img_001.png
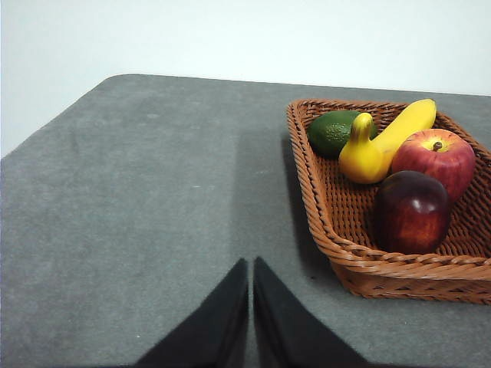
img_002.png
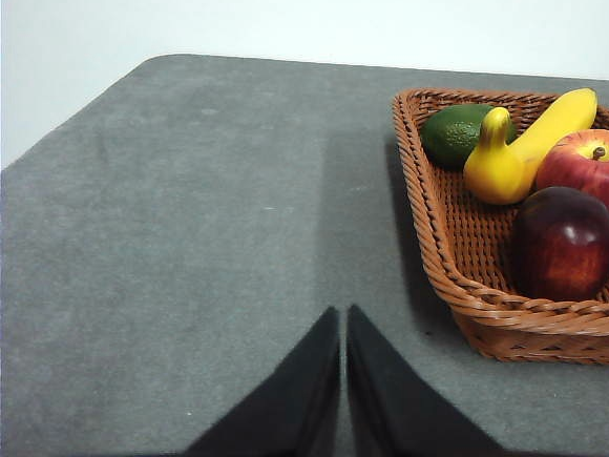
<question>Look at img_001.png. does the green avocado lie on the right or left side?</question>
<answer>right</answer>
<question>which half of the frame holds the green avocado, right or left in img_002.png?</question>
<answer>right</answer>
